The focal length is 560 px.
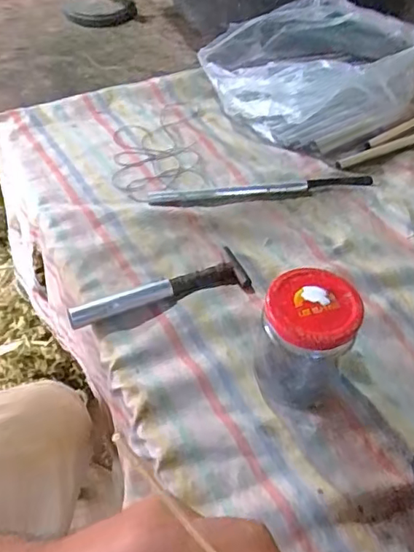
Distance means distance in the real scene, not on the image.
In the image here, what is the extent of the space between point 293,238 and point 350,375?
0.151 meters

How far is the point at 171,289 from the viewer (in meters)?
0.489

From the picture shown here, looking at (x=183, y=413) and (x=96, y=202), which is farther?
(x=96, y=202)

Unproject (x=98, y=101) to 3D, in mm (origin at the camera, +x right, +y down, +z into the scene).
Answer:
(-134, -214, 685)

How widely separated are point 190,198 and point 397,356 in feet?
0.838

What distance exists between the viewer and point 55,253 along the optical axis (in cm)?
53.2

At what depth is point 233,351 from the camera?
0.458 m

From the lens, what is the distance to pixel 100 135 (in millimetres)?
645

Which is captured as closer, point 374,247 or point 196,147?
point 374,247

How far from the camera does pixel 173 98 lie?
69.3 cm

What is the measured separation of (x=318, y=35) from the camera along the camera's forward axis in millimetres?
639

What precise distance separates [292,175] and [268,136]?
69 mm

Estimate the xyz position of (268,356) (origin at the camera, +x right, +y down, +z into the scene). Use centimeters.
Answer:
(4.7, 6.2, 42.6)

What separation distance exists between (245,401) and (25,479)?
0.643 ft

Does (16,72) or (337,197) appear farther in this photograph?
(16,72)

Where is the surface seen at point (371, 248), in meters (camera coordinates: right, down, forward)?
(0.156, -0.026, 0.535)

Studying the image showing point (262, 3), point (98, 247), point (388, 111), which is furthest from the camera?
point (262, 3)

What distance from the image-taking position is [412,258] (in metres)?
0.525

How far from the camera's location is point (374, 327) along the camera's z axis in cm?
48.0

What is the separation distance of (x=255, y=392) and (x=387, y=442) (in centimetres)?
10.3

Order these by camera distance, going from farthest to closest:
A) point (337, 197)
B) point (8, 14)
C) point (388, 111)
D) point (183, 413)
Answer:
point (8, 14)
point (388, 111)
point (337, 197)
point (183, 413)

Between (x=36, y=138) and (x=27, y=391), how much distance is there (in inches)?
11.52

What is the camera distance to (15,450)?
47.2 centimetres
